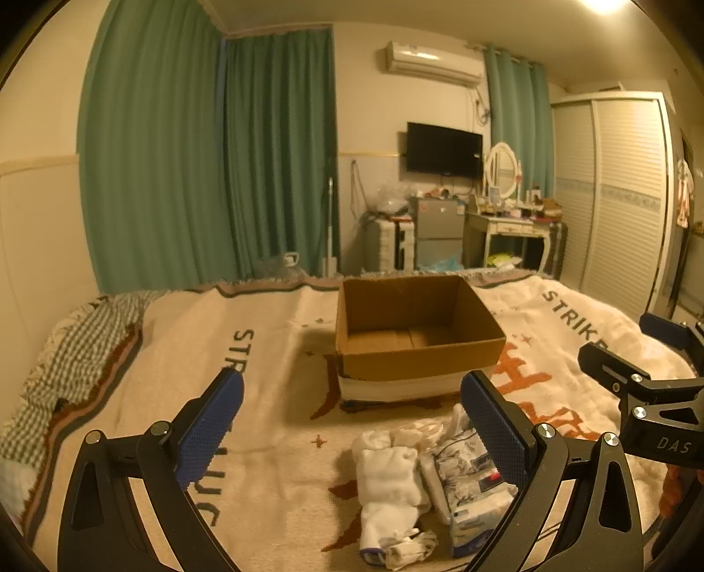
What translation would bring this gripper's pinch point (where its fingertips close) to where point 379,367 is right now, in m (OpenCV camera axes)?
(0.034, 0.047, 0.171)

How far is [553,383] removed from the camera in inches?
13.68

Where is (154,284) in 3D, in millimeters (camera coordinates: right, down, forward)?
(-896, -53, 1015)

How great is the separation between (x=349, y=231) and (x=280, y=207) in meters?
0.61

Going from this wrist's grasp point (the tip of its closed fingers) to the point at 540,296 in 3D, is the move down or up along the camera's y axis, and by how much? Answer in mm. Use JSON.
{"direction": "up", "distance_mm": 32}

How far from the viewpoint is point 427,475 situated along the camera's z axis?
20.7 centimetres

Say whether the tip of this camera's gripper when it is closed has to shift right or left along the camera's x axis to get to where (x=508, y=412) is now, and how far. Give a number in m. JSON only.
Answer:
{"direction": "right", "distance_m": 0.054}

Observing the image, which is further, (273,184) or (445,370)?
(273,184)

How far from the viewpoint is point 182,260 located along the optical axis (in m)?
1.28

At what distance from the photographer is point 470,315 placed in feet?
1.35

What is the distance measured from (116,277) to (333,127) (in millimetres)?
1857

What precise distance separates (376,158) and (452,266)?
1.06m

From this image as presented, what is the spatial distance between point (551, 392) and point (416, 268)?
1645mm

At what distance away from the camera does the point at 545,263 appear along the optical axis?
2.02m

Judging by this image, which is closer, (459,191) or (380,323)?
(380,323)

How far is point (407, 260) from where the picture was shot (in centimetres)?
189.4

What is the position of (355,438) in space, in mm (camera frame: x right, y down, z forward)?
(8, 178, 305)

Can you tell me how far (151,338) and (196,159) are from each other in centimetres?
144.2

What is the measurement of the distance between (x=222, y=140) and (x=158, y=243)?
1191 mm

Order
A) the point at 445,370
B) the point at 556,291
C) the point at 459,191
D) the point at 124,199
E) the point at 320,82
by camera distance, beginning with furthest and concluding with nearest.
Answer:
the point at 459,191 > the point at 320,82 > the point at 124,199 > the point at 556,291 > the point at 445,370

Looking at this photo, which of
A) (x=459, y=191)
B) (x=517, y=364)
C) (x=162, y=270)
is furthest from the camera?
(x=459, y=191)

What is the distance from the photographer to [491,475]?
0.18 meters

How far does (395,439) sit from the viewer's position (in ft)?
0.83

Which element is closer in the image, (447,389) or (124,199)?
(447,389)

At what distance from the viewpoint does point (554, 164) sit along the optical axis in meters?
1.98

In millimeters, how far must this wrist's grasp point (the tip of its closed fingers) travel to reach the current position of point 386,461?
160

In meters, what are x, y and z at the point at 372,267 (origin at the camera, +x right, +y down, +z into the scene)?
(0.181, -0.212, 2.064)
